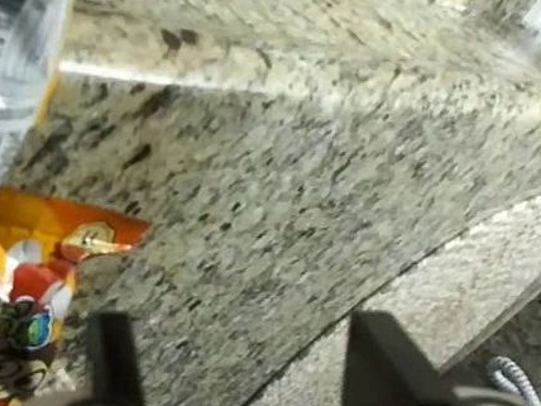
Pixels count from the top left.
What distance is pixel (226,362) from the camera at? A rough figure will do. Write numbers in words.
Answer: Fifty-four centimetres.
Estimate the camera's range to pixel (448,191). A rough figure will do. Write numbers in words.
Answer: Fifty-seven centimetres.
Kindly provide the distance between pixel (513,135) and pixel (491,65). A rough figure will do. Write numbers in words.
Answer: Six centimetres.
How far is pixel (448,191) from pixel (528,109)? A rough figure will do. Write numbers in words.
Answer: Six centimetres.
